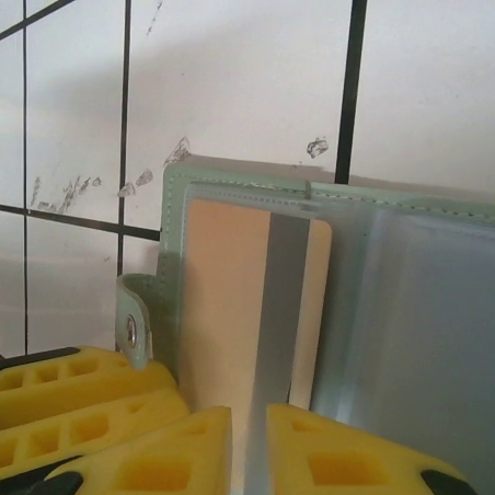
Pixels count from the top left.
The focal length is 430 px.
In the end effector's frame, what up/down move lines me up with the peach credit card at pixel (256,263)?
up 21 millimeters

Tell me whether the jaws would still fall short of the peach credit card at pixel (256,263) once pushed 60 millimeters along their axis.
no

